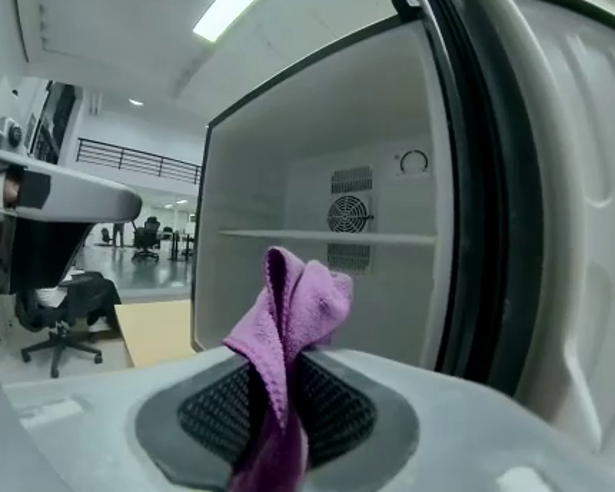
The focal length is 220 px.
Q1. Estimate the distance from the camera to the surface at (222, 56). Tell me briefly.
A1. About 1.66 m from the camera.

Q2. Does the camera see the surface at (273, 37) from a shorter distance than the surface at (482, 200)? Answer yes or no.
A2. No

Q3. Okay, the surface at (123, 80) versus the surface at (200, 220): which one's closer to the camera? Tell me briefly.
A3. That's the surface at (200, 220).

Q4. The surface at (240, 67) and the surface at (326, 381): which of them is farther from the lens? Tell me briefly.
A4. It's the surface at (240, 67).

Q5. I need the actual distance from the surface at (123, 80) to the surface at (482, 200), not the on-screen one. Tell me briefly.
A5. I get 3.47 m.

